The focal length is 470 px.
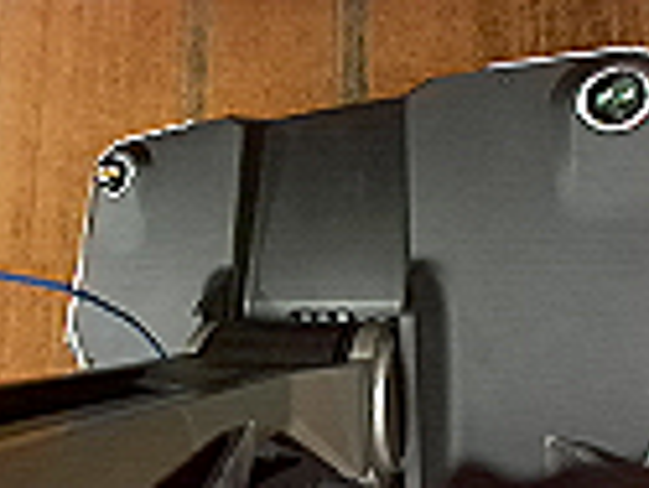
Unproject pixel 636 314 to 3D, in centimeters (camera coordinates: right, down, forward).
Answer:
(24.0, 5.4, 35.6)

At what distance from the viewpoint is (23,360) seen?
1.052m

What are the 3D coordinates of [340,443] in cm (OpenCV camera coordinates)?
(1.0, 12.5, 29.3)

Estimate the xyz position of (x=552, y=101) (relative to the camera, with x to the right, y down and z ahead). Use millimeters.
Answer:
(199, -125, 404)

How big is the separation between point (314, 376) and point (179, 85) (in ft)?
2.625

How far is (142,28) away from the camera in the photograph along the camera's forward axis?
0.978 meters

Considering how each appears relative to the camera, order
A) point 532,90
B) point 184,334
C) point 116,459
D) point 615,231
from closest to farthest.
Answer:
point 116,459 → point 615,231 → point 532,90 → point 184,334

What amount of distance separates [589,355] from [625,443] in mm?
66

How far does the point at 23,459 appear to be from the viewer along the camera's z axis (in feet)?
0.440

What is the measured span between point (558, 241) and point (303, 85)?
55.3 centimetres

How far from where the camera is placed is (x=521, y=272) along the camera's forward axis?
0.390 metres

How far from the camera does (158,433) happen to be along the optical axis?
17.2cm

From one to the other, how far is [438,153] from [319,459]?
11.17 inches

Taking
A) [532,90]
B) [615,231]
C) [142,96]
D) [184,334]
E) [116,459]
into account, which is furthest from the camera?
[142,96]

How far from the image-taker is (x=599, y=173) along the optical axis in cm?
38.0

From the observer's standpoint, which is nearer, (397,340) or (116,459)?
(116,459)

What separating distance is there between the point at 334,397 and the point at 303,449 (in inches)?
1.39

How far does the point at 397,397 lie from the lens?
355 mm

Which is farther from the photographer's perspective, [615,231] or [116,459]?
[615,231]

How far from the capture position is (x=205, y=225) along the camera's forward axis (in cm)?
52.6

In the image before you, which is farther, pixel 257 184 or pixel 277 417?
pixel 257 184

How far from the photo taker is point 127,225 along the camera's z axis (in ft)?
1.879

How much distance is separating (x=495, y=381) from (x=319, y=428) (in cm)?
17.6
